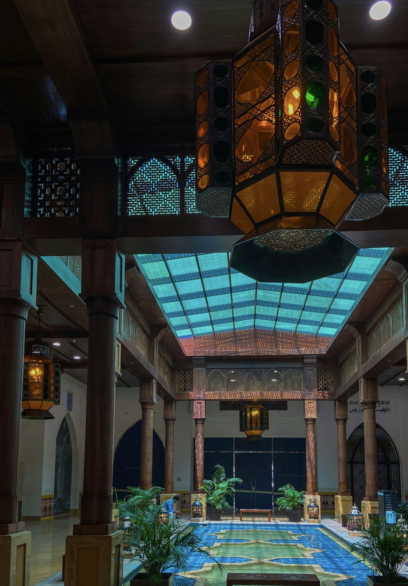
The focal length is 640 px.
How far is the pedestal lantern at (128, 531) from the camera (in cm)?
719.1
